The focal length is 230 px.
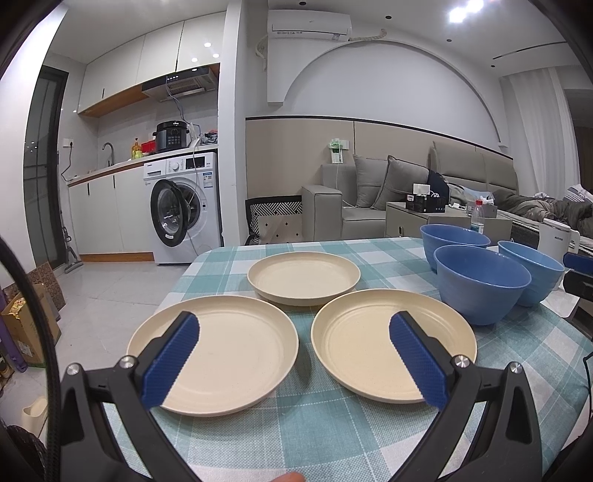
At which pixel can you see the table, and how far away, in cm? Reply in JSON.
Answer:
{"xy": [315, 438], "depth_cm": 13.4}

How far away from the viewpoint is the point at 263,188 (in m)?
2.097

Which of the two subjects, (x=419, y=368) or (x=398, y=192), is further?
(x=398, y=192)

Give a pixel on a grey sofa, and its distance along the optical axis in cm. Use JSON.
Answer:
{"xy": [371, 200], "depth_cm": 183.3}

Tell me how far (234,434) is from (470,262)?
1.360ft

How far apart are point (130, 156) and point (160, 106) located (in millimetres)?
634

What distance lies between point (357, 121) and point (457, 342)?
7.336 ft

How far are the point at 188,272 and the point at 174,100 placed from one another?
2277 mm

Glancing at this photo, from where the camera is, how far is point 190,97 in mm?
1771

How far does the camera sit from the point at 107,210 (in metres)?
1.547

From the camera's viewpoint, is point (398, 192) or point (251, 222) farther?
point (251, 222)

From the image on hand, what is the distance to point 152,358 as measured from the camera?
0.218 ft

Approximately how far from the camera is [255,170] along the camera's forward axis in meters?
2.037

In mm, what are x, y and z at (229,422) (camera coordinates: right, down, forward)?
(-55, 152, 145)

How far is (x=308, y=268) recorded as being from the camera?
45.3 cm

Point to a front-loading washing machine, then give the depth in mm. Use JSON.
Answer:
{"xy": [185, 211], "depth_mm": 1317}

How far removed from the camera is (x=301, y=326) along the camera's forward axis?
28.5 cm

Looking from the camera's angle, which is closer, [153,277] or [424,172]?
[153,277]

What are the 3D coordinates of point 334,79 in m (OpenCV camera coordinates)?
(0.409, -1.682, 1.811)

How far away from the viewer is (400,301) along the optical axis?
0.975 feet
